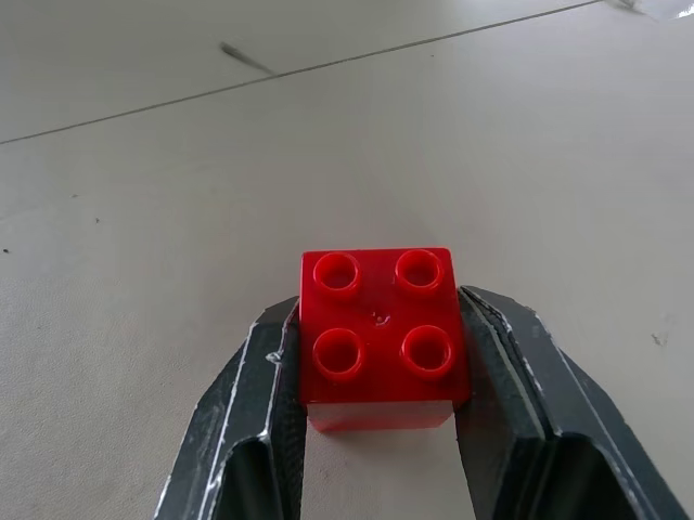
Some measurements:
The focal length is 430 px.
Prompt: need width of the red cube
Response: approx. 3.0 cm

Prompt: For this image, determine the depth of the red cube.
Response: approx. 7.9 cm

